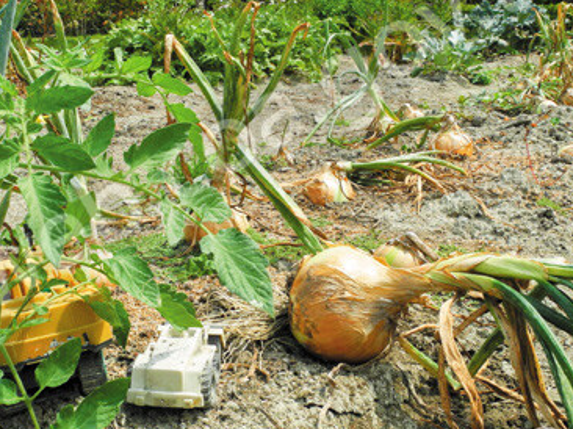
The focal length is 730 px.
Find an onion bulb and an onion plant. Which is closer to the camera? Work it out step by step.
Onion bulb: at (349, 304), depth: about 55.3 cm
Onion plant: at (245, 111), depth: about 80.6 cm
Comparison: 55.3 < 80.6
Closer: onion bulb
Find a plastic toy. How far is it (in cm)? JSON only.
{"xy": [55, 323], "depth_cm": 50.5}
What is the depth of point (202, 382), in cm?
51.9
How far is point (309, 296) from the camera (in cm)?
56.9
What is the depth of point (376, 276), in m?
0.559
